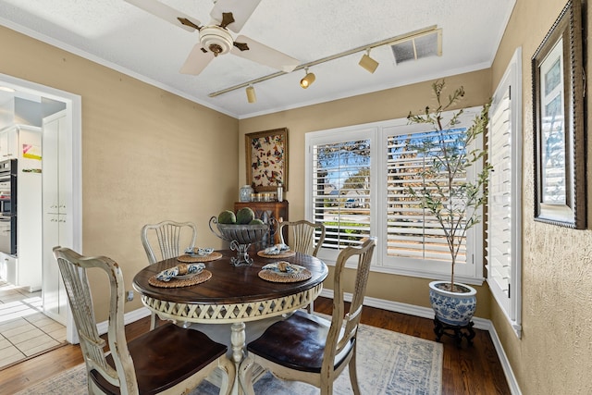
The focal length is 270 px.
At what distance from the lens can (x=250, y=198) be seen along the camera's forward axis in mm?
4066

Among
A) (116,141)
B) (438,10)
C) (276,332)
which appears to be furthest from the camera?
(116,141)

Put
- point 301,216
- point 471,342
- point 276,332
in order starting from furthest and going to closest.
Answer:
point 301,216 > point 471,342 > point 276,332

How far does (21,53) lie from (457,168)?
12.5 ft

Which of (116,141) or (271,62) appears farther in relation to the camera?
(116,141)

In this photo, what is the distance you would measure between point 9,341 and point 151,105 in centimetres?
262

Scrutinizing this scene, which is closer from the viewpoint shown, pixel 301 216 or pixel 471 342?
pixel 471 342

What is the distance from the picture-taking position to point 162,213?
10.7ft

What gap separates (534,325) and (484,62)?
95.6 inches

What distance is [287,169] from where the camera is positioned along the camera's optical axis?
393 centimetres

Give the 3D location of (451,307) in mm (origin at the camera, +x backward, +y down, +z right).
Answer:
(-2344, 945, 1339)

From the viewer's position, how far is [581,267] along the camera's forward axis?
980mm

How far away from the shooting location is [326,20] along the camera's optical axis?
6.79 feet

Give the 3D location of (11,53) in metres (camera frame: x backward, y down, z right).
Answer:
(-2.13, -1.13, -2.22)

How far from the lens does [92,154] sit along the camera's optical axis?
2611 mm

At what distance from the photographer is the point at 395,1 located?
1.87m

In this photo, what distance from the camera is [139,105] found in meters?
3.02

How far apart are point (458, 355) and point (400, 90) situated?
8.86 feet

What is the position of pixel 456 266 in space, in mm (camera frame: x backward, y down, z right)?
(-2824, 718, 1661)

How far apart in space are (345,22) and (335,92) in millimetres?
1374

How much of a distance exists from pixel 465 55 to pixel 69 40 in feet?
11.7

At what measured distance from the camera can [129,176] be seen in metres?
2.92

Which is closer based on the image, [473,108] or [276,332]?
[276,332]
